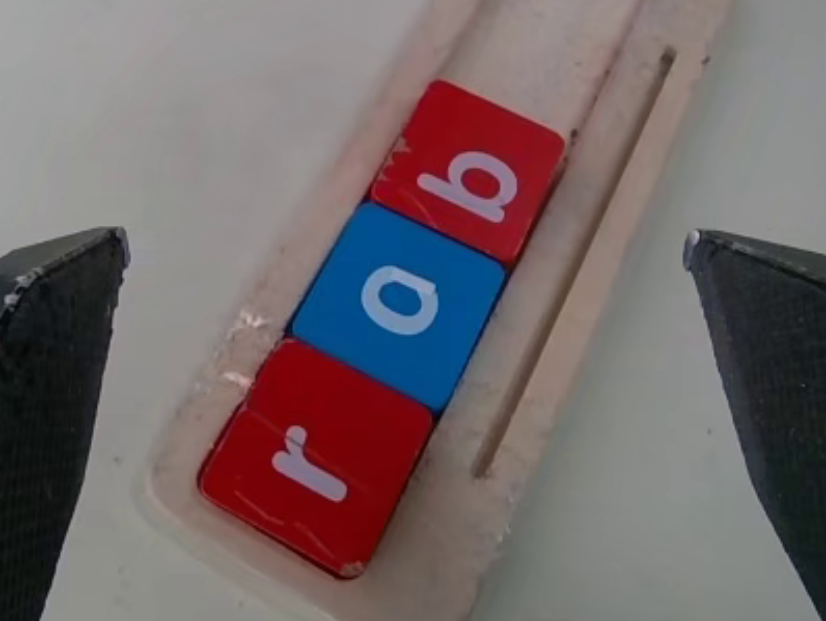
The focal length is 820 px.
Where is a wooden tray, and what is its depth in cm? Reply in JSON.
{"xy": [575, 17], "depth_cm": 18.4}
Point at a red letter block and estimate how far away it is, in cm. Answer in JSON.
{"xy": [470, 169], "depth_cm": 16.0}
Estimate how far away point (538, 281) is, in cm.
15.6
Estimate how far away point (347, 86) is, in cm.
17.4
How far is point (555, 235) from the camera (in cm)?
16.0
